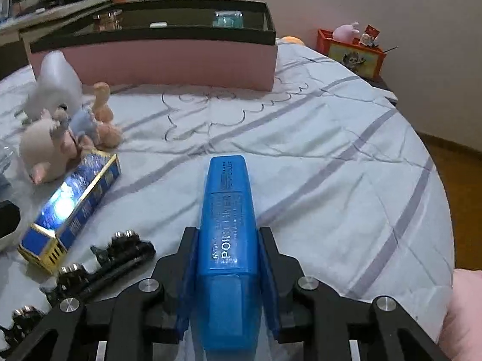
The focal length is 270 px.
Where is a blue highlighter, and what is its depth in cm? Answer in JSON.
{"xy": [227, 288], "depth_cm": 8.8}
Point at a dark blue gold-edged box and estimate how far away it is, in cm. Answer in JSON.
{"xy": [51, 234], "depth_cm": 10.3}
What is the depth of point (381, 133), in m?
0.194
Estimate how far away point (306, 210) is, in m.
0.134
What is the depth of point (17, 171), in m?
0.146
